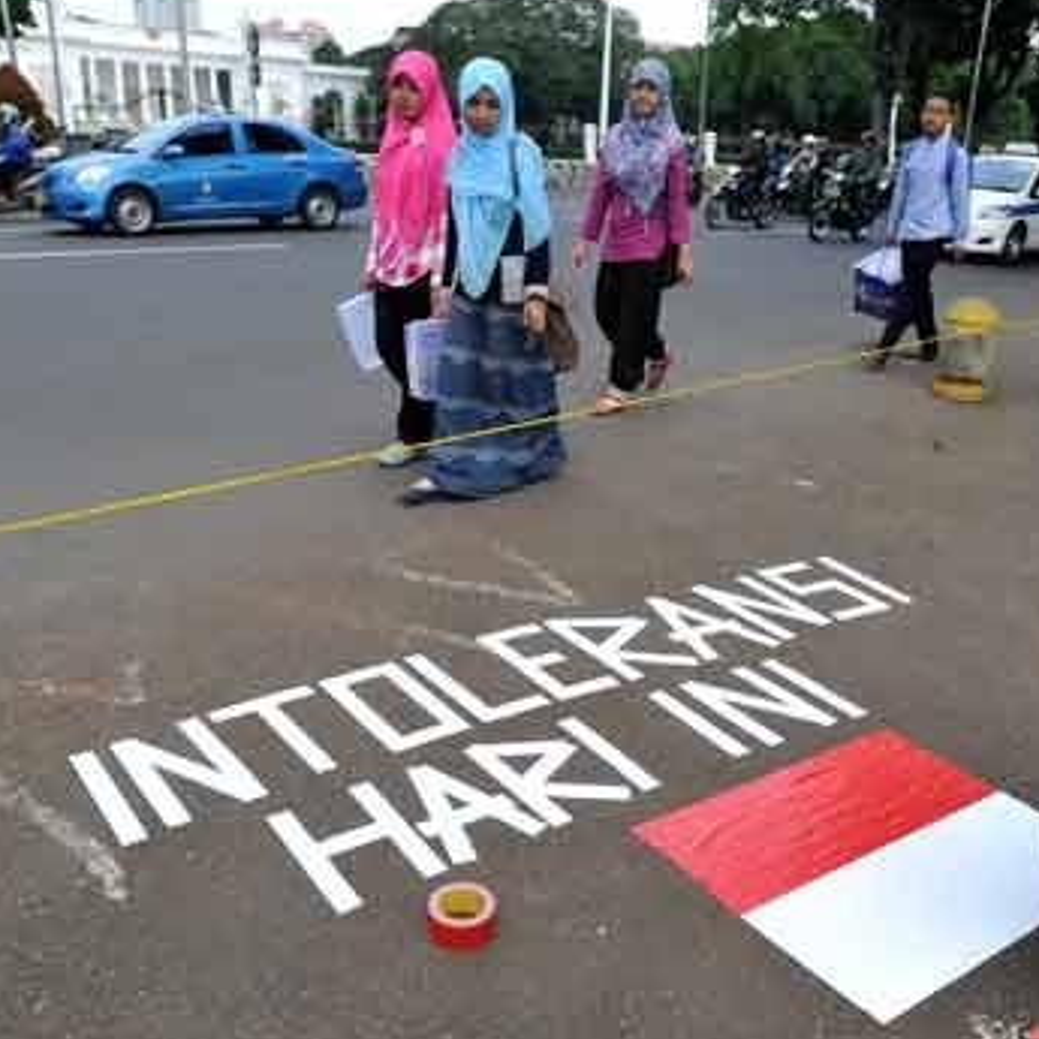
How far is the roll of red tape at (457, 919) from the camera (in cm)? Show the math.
Edge pixels: (425, 914), (498, 914)
True span ≈ 14.7 cm
Span in pixels = 498 - 425 = 73 px
Focal length ≈ 1200 px
Distance = focal length · true span / span in pixels = 1200 · 14.7 / 73 = 241.6 cm
